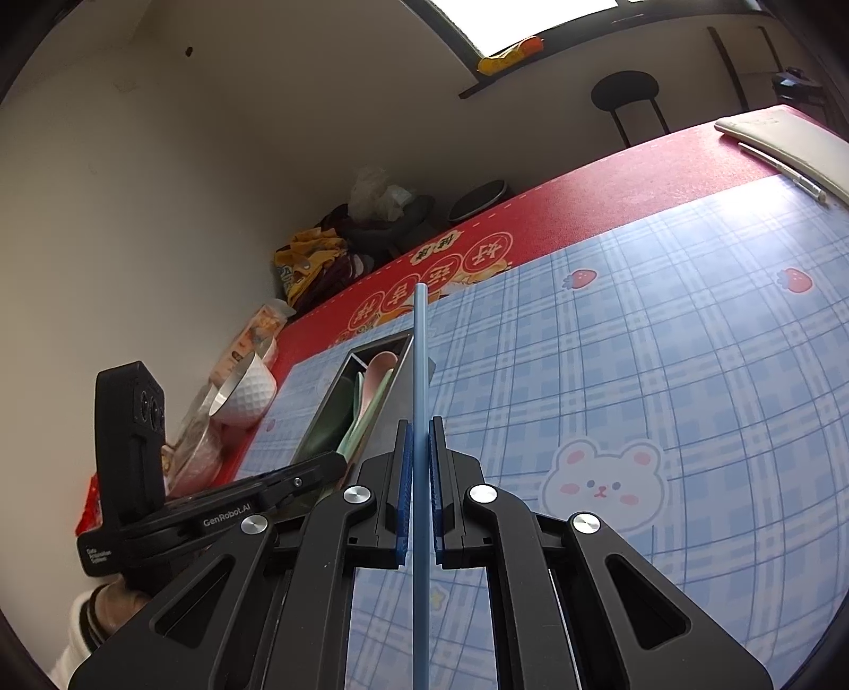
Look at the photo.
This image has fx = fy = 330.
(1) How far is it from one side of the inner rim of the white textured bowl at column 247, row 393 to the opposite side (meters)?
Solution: 0.141
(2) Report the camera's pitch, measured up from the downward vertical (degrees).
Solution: 61
